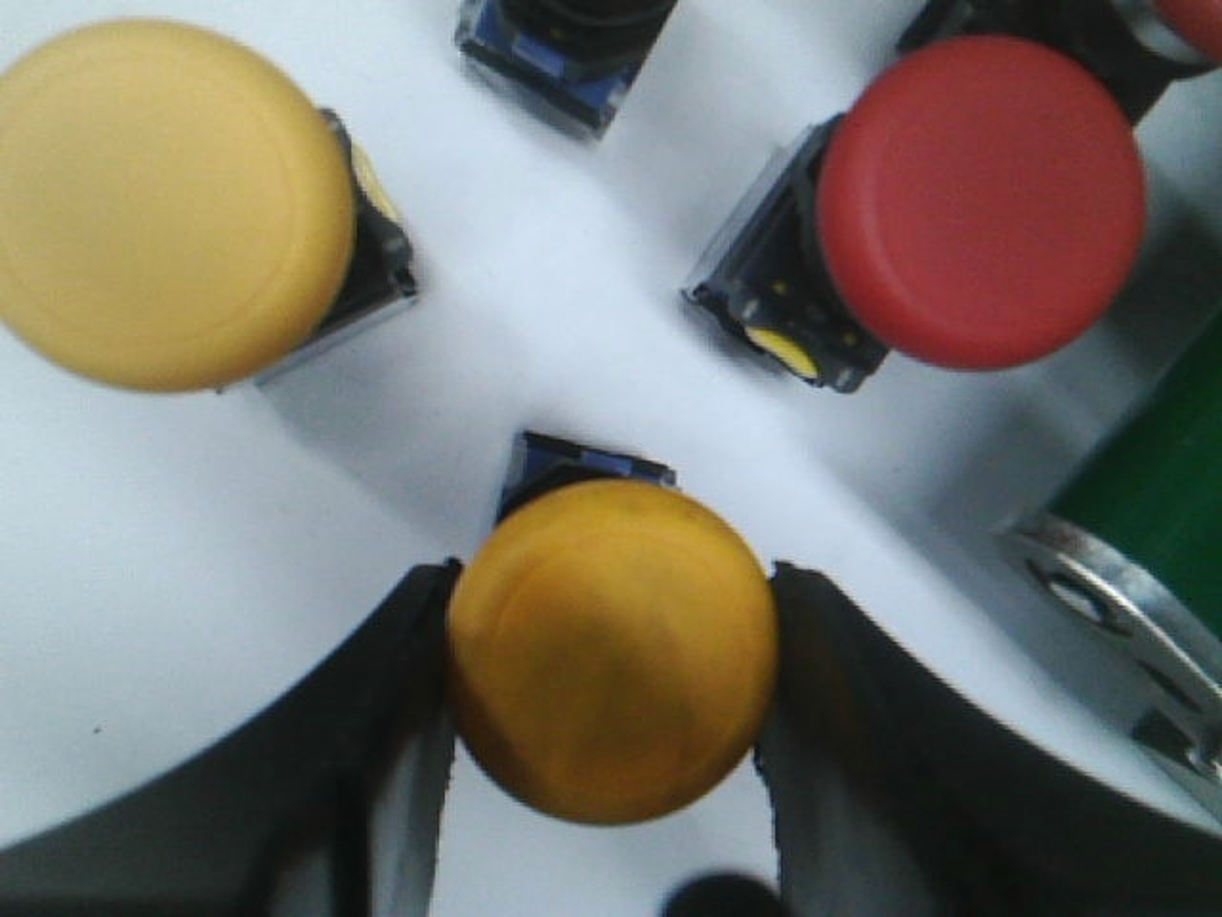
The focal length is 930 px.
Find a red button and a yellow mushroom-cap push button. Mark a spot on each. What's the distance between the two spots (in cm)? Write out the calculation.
Red button: pixel (982, 186), depth ~ 10.5 cm
Yellow mushroom-cap push button: pixel (613, 616), depth ~ 10.3 cm
Gap in the image plane ~ 6.3 cm
Depth gap = 10.5 - 10.3 = 0.2 cm
Distance = sqrt(gap in the image plane**2 + depth gap**2) = sqrt(6.3**2 + 0.2**2) = 6.3 cm
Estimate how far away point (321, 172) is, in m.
0.096
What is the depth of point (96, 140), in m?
0.092
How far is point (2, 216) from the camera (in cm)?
9.2
